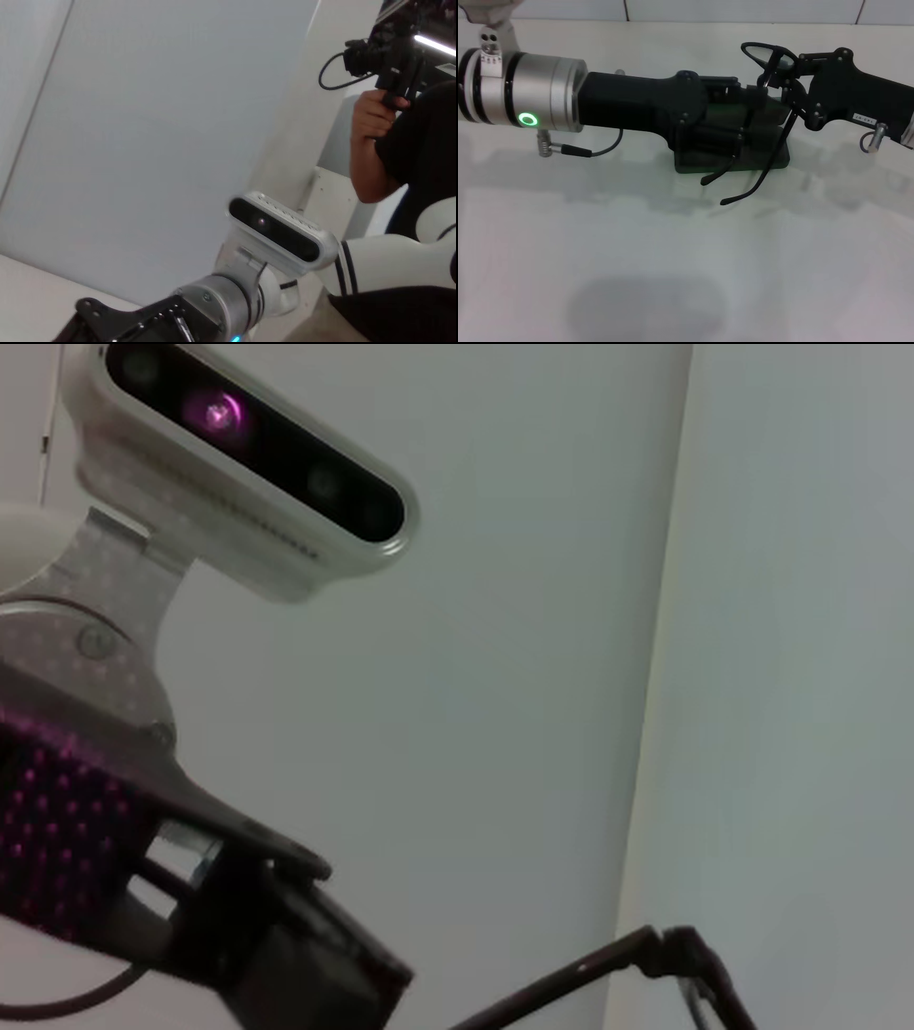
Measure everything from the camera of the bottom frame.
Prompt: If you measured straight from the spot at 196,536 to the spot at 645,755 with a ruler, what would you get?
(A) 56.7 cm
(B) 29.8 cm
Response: A

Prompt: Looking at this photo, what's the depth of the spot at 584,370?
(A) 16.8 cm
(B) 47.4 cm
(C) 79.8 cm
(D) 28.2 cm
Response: C

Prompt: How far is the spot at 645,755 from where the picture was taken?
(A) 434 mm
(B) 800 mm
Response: B

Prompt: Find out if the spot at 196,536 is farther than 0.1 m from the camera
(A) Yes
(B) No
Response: A

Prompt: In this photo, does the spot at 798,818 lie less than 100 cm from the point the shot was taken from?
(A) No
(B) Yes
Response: B

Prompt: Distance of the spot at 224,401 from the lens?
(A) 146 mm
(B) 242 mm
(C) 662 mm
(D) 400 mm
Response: B

